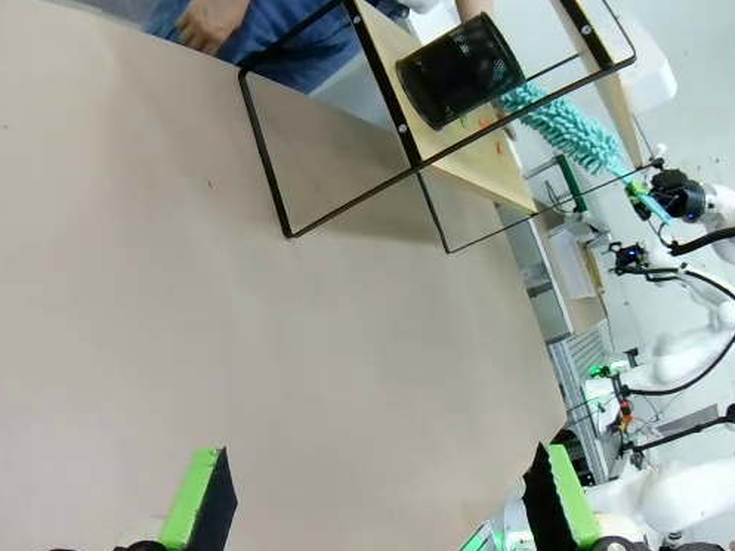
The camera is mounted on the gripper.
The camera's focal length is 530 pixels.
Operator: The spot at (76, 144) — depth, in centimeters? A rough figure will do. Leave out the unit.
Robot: 38
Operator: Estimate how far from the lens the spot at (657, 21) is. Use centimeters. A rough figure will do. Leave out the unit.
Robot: 255
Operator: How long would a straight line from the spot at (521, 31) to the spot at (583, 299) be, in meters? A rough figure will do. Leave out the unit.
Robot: 1.34
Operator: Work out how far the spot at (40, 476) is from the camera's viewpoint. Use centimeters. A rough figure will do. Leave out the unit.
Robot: 25
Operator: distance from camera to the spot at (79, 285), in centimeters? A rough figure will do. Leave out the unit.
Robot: 34
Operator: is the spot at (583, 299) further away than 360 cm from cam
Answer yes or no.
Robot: No
